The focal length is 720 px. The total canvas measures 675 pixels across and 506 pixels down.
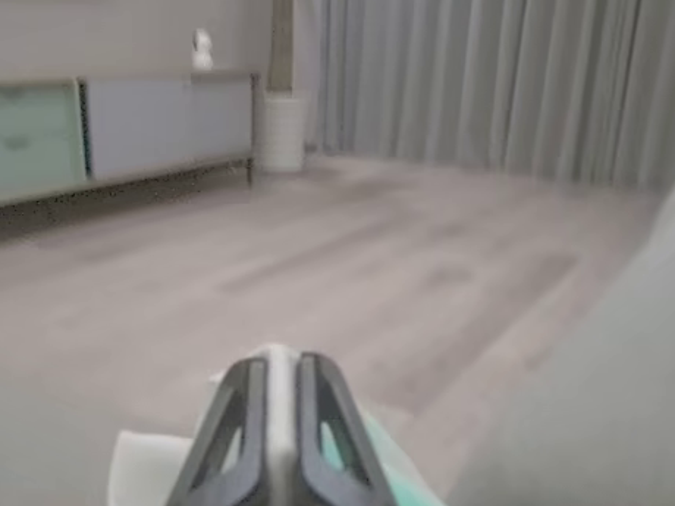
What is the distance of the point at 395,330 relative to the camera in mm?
1630

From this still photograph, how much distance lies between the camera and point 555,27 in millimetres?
3407

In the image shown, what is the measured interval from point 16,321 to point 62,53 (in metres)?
1.30

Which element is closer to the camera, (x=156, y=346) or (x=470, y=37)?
(x=156, y=346)

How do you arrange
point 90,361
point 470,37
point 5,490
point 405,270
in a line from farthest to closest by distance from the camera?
point 470,37, point 405,270, point 90,361, point 5,490

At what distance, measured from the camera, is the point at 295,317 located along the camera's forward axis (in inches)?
65.96

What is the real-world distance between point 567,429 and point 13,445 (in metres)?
0.39

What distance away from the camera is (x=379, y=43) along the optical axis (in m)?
3.85

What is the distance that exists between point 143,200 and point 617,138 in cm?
208.2

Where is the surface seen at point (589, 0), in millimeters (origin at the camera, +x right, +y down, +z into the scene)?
(1073, -1077, 3319)

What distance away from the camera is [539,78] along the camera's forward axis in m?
3.48

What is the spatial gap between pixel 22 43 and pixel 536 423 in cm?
234.6

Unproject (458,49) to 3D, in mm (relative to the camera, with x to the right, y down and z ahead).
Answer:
(573, -972, 3650)

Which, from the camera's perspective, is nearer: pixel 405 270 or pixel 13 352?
pixel 13 352

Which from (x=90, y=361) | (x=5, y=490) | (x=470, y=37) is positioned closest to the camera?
(x=5, y=490)

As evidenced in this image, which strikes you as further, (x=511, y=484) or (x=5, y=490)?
(x=511, y=484)

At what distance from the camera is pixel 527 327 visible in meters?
1.68

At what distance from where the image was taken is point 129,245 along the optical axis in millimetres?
2197

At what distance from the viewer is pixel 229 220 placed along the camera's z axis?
2532mm

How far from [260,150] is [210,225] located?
3.004 feet

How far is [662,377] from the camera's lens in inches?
24.04

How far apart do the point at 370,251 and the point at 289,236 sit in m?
0.29

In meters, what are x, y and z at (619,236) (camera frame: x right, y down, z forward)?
(0.928, -0.047, 2.495)
